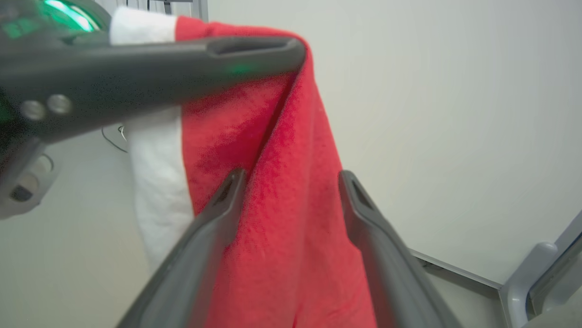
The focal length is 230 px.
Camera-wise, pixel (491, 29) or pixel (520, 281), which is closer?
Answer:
pixel (491, 29)
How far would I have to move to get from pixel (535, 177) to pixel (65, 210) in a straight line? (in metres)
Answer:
1.303
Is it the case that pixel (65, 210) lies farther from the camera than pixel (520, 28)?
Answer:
Yes.
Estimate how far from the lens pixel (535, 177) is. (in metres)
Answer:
0.432
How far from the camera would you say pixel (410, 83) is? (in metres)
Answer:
0.480
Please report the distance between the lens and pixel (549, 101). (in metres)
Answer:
0.380
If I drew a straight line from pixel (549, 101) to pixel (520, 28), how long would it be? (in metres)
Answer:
0.138
